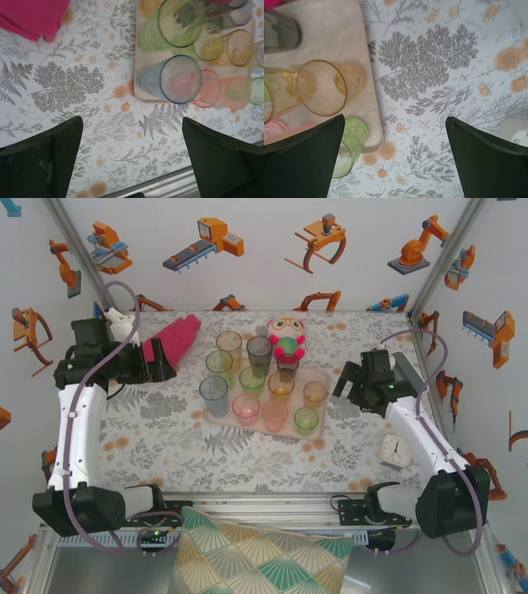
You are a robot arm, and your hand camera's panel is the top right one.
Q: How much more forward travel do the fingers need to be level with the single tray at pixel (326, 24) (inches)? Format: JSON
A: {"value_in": 7.0}
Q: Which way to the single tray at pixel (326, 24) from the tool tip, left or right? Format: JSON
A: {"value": "left"}
